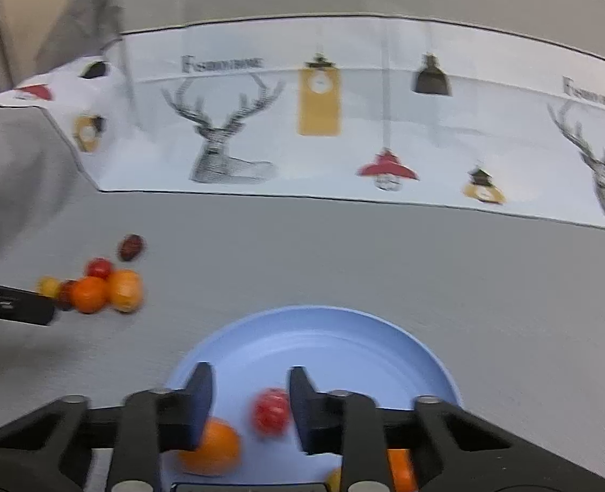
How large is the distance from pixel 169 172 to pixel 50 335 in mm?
329

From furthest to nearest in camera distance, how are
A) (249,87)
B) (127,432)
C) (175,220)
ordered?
(249,87) → (175,220) → (127,432)

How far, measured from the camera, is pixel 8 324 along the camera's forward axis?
1.059 ft

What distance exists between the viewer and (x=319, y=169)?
56.0 centimetres

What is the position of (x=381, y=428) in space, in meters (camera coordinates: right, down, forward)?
(0.019, 0.040, 0.082)

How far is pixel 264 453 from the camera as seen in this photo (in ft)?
0.78

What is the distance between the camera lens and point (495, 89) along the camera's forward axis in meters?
0.54

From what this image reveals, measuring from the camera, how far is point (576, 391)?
265mm

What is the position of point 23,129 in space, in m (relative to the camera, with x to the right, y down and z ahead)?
(-0.357, -0.163, 0.418)

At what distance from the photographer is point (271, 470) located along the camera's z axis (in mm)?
228

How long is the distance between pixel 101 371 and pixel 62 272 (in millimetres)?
166

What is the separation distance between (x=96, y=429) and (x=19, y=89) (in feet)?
2.06

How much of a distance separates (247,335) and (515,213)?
0.39 metres

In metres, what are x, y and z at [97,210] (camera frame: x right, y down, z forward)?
(-0.278, -0.053, 0.498)

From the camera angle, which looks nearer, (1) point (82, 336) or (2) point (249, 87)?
(1) point (82, 336)

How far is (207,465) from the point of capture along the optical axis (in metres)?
0.21

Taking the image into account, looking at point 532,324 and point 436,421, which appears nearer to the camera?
point 436,421

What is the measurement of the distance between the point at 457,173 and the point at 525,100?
0.18 m

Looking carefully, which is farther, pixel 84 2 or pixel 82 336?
pixel 84 2

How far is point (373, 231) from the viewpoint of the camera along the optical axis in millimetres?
454

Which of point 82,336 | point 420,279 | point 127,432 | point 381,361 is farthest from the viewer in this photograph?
point 420,279

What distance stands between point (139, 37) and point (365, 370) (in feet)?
2.04

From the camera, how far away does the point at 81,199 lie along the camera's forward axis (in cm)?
51.2
